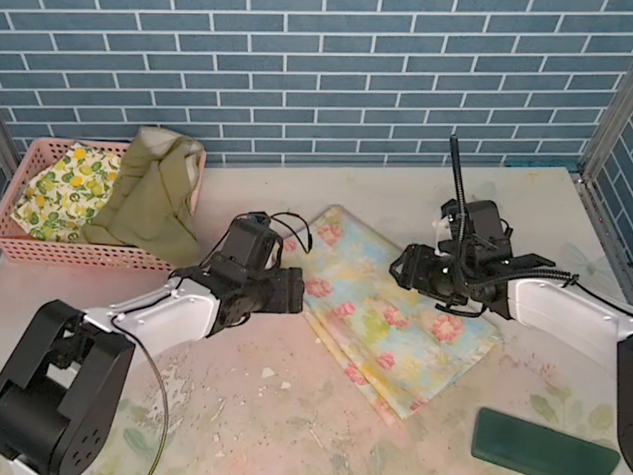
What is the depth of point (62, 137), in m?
1.21
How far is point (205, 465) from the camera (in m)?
0.86
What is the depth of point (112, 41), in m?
1.05
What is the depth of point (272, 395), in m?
0.93
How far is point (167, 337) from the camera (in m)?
0.62
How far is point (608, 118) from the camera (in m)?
1.19
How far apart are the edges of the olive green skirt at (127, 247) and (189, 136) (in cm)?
24.3
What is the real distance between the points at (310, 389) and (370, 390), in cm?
9.2
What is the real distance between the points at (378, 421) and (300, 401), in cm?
12.0
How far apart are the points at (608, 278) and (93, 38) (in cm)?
100.6
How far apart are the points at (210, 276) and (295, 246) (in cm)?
13.2
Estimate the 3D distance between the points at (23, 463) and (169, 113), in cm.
77.5
